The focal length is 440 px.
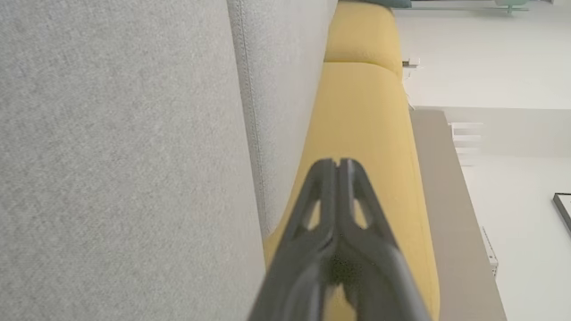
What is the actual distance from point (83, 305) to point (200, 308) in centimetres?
13.4

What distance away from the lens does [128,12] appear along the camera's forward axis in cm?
22.8

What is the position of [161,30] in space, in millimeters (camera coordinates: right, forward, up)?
(-73, 262, 77)

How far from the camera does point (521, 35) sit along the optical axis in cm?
279.6

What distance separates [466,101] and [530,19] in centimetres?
160.9

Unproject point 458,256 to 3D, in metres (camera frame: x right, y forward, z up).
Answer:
(0.517, 1.274, -0.286)

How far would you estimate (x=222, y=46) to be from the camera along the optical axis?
0.39m

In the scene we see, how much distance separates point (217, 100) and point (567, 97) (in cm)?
229.0

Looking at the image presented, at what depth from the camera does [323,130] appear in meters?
1.29

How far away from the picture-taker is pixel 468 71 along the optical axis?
2340 millimetres

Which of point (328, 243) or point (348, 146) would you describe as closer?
point (328, 243)

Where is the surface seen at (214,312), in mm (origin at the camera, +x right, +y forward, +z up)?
(-56, 362, -120)

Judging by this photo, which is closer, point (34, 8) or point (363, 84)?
point (34, 8)

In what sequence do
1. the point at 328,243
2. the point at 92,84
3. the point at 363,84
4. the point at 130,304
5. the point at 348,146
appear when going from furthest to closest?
1. the point at 363,84
2. the point at 348,146
3. the point at 130,304
4. the point at 92,84
5. the point at 328,243

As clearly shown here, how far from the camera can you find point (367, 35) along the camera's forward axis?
192.9 cm

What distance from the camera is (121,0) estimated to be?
0.22m

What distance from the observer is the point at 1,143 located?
160 millimetres

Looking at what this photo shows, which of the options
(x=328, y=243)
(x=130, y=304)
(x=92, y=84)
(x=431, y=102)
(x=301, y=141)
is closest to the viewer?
(x=328, y=243)

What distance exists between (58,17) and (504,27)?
130.92 inches

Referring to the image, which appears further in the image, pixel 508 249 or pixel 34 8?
pixel 508 249

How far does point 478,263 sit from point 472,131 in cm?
104.8

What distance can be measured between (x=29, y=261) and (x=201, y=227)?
157 mm

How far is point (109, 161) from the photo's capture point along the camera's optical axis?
0.22 m
